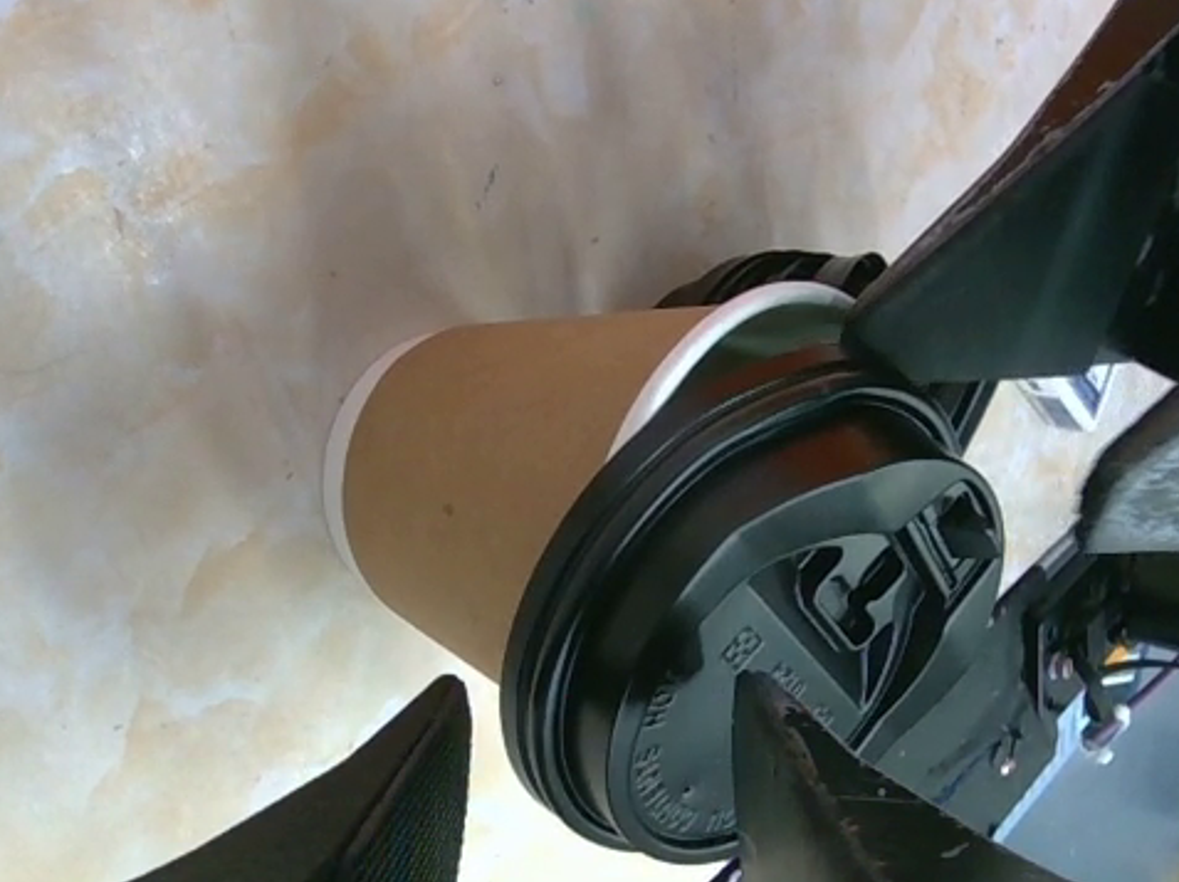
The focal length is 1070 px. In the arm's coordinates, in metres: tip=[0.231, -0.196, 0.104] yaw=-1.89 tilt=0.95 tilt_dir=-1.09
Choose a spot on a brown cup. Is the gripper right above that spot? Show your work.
Brown cup: pixel (485, 418)
Where the gripper would land: (600, 699)
Offset right in the image ≈ 0.011 m (measured parallel to the ground, though from here the point appears left of the landing spot)
Offset up in the image ≈ 0.035 m
Image right, in the arm's axes = (cos(yaw), sin(yaw)) = (cos(-1.89), sin(-1.89)) = (-0.314, -0.949)
Image up, in the arm's axes = (-sin(yaw), cos(yaw)) = (0.949, -0.314)
Move = offset right * image right + offset up * image up = 0.011 * (-0.314, -0.949) + 0.035 * (0.949, -0.314) = (0.030, -0.021) m
New position = tip + move = (0.231, -0.196) + (0.030, -0.021) = (0.261, -0.217) m
Length of the move = sqrt(0.030^2 + (-0.021)^2) = 0.037 m
Lined up (within 0.02 m)? 0.037 >= 0.02, so no
